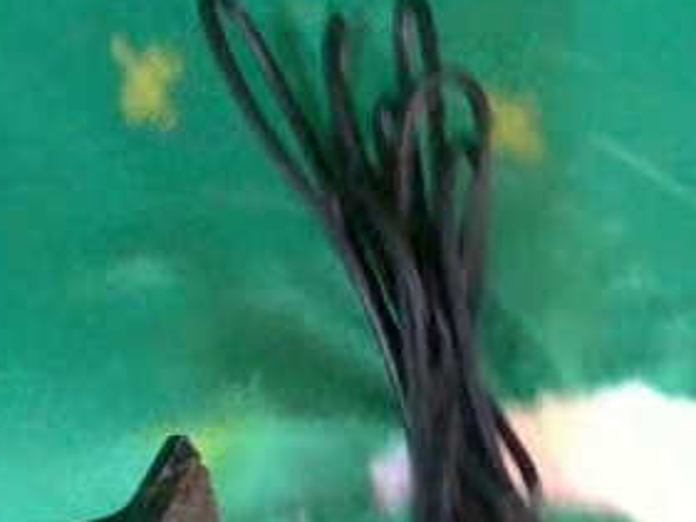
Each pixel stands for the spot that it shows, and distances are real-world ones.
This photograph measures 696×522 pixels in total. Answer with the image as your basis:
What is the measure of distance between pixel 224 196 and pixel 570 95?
70 millimetres

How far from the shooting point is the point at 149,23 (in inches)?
8.32

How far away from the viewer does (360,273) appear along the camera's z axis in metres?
0.206

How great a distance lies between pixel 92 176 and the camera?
0.208 meters

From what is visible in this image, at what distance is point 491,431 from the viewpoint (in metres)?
0.197

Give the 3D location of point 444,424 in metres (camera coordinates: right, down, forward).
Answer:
(0.018, 0.030, 0.199)

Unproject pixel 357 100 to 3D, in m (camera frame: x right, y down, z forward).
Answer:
(0.003, -0.030, 0.212)

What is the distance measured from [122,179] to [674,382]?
113mm

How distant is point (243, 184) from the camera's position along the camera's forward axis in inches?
8.26

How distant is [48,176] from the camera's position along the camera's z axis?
0.681 ft

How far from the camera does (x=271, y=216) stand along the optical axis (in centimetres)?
20.9

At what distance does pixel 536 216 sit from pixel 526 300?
17mm

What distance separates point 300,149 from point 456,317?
0.044 m

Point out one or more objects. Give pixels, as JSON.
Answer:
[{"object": "thin black cable", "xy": [427, 364]}]

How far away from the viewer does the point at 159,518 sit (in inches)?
4.96
